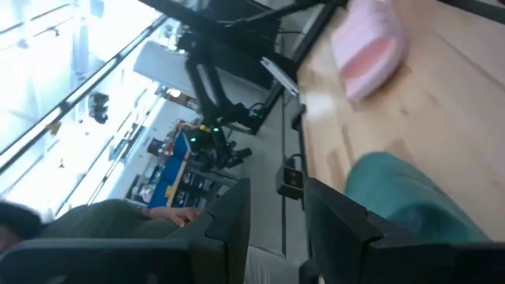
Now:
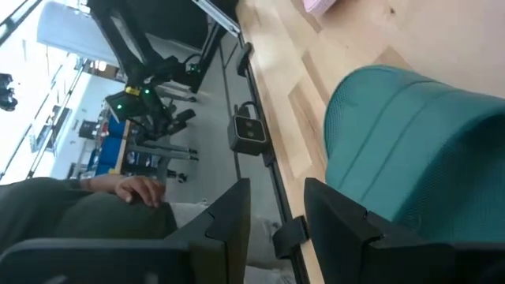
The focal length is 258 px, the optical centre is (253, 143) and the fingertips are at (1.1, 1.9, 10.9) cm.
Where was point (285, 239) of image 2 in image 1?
[306, 270]
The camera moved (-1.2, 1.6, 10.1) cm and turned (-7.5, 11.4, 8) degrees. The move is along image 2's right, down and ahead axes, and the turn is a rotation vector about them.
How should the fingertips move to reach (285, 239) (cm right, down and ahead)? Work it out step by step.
Match in image 1: (306, 270)
Lens distortion: small, but there's too little parallax to triangulate reliably
Depth by eye ≈ 27.5 cm
Right of the camera = (x − centre x) × depth ÷ focal length = (285 − 253) × 27.5 ÷ 258 = 3.4 cm
Down from the camera = (y − centre y) × depth ÷ focal length = (239 − 143) × 27.5 ÷ 258 = 10.2 cm
Offset = (right, down, depth) − fingertips = (3.4, 10.2, 27.5) − (1.1, 1.9, 10.9) = (2.3, 8.3, 16.6) cm
If I closed now, would that point be between the fingertips? no
